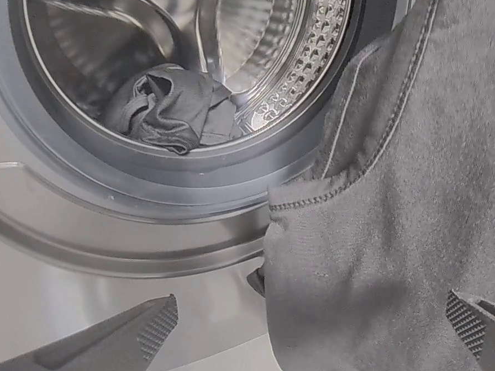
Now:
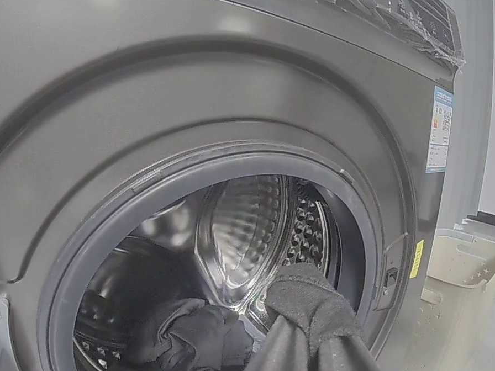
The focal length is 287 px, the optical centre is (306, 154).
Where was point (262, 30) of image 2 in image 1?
out of view
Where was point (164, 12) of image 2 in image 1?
out of view
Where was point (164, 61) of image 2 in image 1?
out of view
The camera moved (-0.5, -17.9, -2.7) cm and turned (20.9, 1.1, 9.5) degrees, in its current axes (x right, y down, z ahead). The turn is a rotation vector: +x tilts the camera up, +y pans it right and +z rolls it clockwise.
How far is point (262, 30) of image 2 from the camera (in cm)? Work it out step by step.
Match in image 1: out of view, so can't triangulate
Depth by eye ≈ 18.5 cm
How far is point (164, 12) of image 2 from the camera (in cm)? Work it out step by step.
Match in image 1: out of view, so can't triangulate
Depth by eye ≈ 14.5 cm
